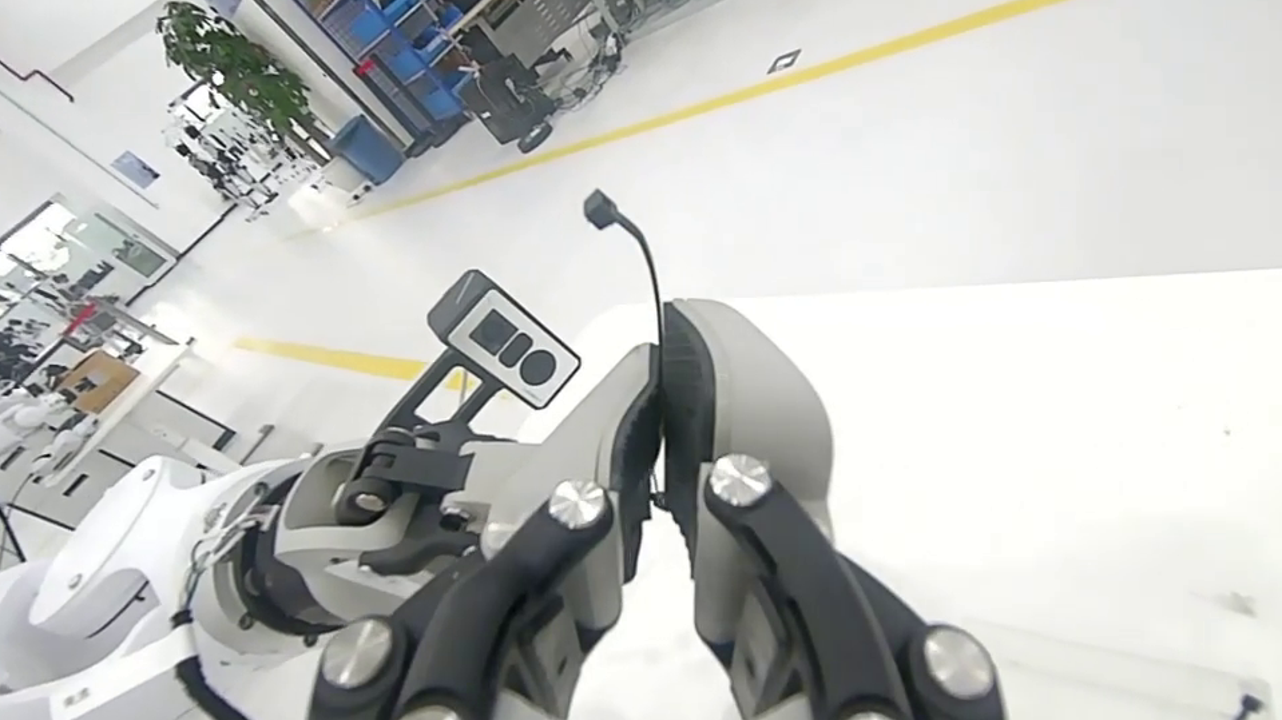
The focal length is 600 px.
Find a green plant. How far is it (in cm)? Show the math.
Pixel: (198, 38)
Edge pixels: (223, 98), (260, 45)
Apparent size = √((260 − 223)² + (98 − 45)²) = 65 px
True size ≈ 53.8 cm
Distance = focal length × true size ÷ apparent size = 600 × 53.8 ÷ 65 = 496.6 cm
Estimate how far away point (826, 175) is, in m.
1.82
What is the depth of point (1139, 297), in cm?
34.5
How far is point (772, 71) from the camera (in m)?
2.47
